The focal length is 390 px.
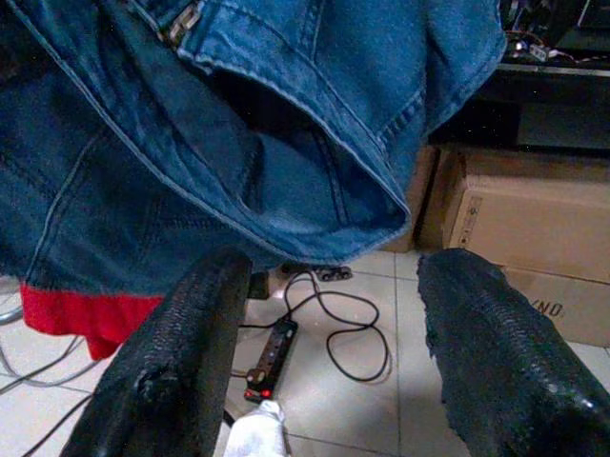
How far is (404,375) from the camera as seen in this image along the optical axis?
33.48 inches

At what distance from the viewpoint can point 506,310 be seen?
0.07m

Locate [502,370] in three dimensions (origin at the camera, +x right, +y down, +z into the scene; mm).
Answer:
(33, 25, 64)

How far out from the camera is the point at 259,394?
79.7cm

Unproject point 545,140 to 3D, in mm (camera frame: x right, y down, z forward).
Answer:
(573, -201, 901)

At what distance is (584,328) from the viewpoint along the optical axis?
34.84 inches

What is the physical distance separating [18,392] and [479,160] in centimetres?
116.6

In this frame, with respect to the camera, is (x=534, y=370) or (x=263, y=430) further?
(x=263, y=430)

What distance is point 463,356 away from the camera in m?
0.08

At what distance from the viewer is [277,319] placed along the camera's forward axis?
96.9 cm

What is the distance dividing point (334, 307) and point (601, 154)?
0.73 metres

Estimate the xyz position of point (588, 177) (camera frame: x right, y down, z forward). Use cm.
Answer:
(59.7, -9.9, 79.7)

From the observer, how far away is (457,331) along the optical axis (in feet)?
0.26

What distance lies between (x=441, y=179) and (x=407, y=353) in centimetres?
47.2

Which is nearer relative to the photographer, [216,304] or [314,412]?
[216,304]

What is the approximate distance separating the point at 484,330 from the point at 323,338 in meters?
0.90

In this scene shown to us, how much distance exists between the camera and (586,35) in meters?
0.61

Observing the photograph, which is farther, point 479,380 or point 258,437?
point 258,437

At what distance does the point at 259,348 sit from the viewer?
0.91 m

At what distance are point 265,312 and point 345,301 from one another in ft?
0.71

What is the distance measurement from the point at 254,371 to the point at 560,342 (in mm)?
841
